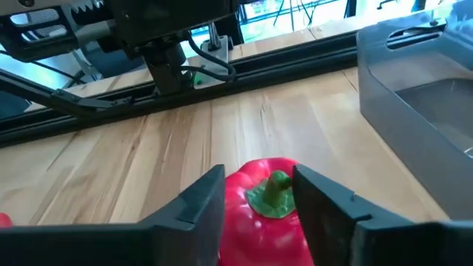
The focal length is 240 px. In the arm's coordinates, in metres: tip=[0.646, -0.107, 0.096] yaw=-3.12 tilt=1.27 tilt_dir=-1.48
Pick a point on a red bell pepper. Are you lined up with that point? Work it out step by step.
Red bell pepper: pixel (267, 210)
Where the gripper would land if lowered vertically: (266, 187)
Offset right in the image ≈ -0.002 m
Offset up in the image ≈ -0.008 m
Image right, in the arm's axes = (cos(yaw), sin(yaw)) = (cos(-3.12), sin(-3.12)) = (-1.000, -0.022)
Image up, in the arm's axes = (-sin(yaw), cos(yaw)) = (0.022, -1.000)
Move = offset right × image right + offset up × image up = -0.002 × (-1.000, -0.022) + (-0.008) × (0.022, -1.000) = (0.002, 0.008) m
New position = tip + move = (0.646, -0.107) + (0.002, 0.008) = (0.648, -0.099) m
Distance to move = √(0.002² + 0.008²) = 0.008 m
Lined up (within 0.02 m)? 0.008 < 0.02, so yes
